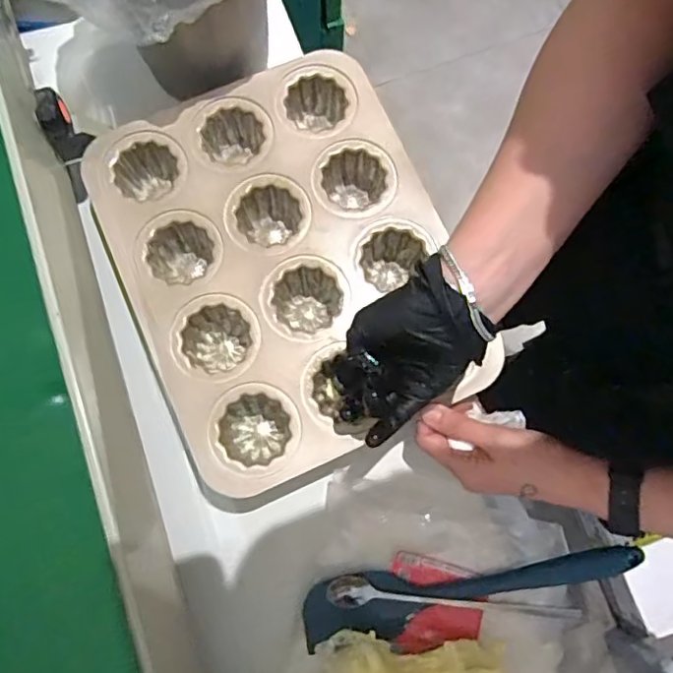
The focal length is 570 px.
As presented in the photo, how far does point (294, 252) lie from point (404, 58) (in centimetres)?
111.6

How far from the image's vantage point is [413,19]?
4.592ft

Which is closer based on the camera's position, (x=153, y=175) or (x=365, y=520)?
(x=365, y=520)

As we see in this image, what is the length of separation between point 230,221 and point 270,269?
5.1cm

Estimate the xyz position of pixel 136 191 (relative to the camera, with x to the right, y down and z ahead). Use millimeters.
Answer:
(-180, -131, 515)

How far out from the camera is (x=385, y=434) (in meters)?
0.385

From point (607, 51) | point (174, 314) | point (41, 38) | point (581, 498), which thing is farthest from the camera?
point (41, 38)

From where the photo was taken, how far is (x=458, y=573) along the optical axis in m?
0.462

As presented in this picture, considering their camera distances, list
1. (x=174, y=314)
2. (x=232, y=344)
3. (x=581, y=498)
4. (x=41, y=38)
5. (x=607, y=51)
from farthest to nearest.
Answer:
(x=41, y=38) > (x=232, y=344) > (x=174, y=314) > (x=581, y=498) > (x=607, y=51)

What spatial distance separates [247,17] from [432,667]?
0.515 m

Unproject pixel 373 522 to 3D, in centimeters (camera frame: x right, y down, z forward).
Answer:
(2.9, 14.8, 45.5)

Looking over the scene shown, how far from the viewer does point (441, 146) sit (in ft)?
4.444

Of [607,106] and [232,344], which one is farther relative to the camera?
[232,344]

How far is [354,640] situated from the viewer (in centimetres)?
41.5

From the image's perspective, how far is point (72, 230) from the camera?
0.490 meters

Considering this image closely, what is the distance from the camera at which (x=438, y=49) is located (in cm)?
138.8

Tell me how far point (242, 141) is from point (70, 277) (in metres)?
0.195

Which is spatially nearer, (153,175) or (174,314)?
(174,314)

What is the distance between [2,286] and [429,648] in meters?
0.576

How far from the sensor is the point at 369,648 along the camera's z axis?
41.3 centimetres

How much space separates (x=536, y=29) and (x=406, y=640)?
1417mm

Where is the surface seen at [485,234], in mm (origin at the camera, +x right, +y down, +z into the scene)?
(91, -62, 348)

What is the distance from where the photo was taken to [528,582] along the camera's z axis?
45.6cm
